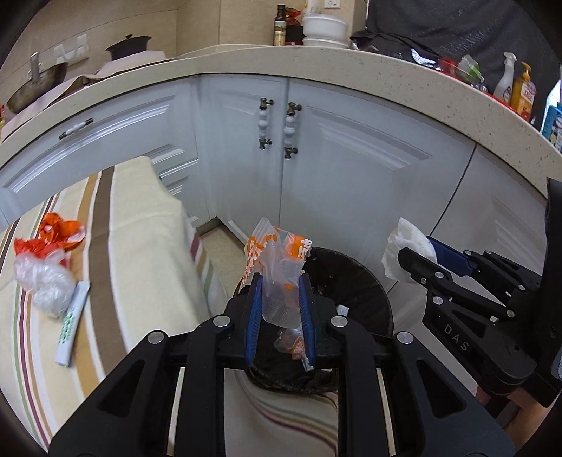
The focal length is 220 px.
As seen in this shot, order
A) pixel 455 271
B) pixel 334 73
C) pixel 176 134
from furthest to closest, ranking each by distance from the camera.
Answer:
pixel 176 134 > pixel 334 73 > pixel 455 271

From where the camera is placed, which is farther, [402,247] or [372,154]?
[372,154]

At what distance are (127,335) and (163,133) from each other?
26.27 inches

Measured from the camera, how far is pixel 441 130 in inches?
8.28

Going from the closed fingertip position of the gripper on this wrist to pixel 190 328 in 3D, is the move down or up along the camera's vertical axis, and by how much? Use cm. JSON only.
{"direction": "down", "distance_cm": 3.6}

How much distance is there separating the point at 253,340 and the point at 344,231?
1.289ft

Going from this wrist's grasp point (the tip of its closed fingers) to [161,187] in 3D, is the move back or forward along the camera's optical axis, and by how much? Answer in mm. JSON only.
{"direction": "forward", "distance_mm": 132}

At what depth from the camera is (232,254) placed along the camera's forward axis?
3.107 ft

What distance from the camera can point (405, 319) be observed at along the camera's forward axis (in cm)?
41.2

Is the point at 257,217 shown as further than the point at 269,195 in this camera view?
Yes

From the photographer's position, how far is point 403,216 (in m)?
0.322

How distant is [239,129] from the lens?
531 millimetres

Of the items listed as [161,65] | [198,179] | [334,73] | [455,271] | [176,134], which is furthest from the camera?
[198,179]

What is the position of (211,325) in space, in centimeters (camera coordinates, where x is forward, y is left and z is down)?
(7.5, 2.7, 3.8)

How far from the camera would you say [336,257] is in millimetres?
421

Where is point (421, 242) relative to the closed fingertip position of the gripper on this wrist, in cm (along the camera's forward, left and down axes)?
(2.1, -11.5, -2.2)

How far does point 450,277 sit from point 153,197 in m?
0.314

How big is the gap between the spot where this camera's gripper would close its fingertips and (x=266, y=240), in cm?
3.3

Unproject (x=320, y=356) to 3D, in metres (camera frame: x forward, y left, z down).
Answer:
(0.065, -0.013, 0.045)

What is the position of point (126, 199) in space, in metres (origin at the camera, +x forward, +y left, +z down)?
(0.234, 0.209, -0.038)

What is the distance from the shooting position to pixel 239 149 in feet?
1.909

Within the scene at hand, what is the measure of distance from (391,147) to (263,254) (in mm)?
265

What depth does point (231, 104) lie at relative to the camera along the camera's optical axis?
0.504m

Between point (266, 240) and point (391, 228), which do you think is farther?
point (391, 228)

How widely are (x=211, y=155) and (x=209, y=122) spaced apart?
5.05 inches

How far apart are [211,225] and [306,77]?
83.7 centimetres

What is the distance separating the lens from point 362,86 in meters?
0.238
